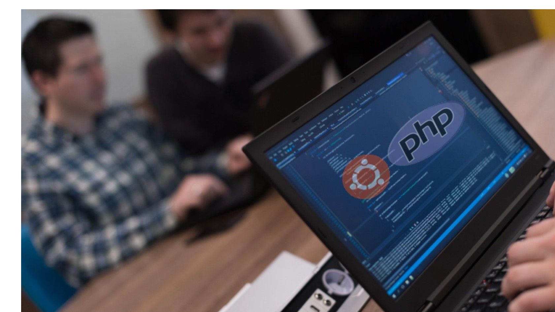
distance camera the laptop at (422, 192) 81.0 cm.
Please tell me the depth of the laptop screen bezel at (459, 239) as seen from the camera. 82.0 cm.
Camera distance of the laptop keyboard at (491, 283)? 76.9 cm.
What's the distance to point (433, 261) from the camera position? 79.7 cm.
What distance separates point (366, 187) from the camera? 78.2 cm.
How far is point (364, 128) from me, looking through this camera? 80.4 cm.
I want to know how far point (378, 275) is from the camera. 75.9 cm.
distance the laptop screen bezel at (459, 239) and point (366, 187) 11.9 cm.
